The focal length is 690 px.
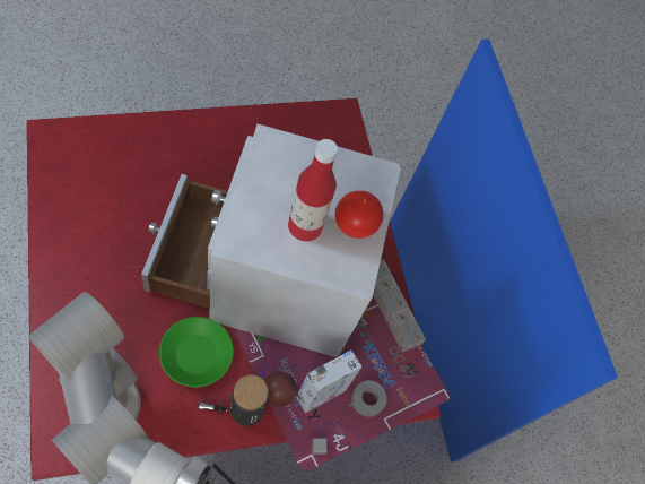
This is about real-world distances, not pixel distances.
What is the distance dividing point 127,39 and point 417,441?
1815mm

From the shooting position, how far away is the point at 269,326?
4.400 ft

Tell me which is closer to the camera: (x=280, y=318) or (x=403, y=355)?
(x=280, y=318)

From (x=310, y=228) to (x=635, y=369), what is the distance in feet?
5.420

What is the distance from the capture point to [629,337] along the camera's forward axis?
2.371 meters

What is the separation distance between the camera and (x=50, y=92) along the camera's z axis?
2.464 metres

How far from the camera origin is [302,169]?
1.233m

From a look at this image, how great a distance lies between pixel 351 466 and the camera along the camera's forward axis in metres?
2.025

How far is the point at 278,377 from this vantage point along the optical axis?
1.301m

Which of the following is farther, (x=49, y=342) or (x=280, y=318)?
(x=280, y=318)

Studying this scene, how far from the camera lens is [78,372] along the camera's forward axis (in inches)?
35.59

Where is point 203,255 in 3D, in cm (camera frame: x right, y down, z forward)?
(-25.2, 2.8, 144.4)

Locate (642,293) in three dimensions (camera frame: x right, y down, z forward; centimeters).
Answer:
(111.6, 18.1, 246.0)

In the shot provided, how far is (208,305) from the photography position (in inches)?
54.44

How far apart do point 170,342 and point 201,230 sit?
259 mm

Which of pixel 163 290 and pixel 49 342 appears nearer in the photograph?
pixel 49 342

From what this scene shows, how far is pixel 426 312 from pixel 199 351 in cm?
97.6
